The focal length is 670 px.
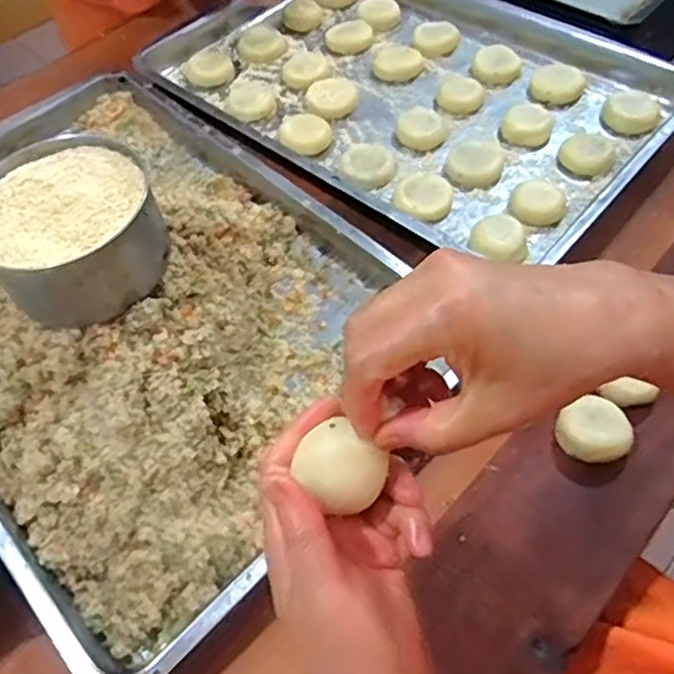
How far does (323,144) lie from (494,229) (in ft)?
0.76

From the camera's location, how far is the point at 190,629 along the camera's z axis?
1.493ft

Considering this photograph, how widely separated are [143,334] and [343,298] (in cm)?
20.0

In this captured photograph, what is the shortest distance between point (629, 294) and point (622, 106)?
0.56 meters

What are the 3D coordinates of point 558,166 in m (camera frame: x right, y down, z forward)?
(0.246, -0.190, 0.739)

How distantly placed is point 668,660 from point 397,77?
66.6cm

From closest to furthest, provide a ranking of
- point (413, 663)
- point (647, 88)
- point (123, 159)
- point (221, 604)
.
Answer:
point (413, 663)
point (221, 604)
point (123, 159)
point (647, 88)

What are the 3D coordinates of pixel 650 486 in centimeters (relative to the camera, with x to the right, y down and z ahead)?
(24.5, 11.5, 54.8)

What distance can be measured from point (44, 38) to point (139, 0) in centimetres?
128.3

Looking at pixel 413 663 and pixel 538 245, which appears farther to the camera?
pixel 538 245

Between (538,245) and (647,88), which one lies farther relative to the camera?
(647,88)

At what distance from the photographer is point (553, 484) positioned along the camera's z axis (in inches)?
21.70

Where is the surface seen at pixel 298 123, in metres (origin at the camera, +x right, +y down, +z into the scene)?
(-0.045, -0.253, 0.770)

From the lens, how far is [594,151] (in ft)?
2.36

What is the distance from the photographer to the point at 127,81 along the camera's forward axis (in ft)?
2.62

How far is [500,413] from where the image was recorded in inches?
11.28

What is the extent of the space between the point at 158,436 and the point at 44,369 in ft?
0.35

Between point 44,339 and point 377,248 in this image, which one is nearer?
point 44,339

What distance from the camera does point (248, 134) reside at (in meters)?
0.72

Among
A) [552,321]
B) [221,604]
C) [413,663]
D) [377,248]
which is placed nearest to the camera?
[552,321]

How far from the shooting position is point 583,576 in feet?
1.67

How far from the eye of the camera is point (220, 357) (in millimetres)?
554

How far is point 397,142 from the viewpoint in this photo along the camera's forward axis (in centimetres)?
76.9
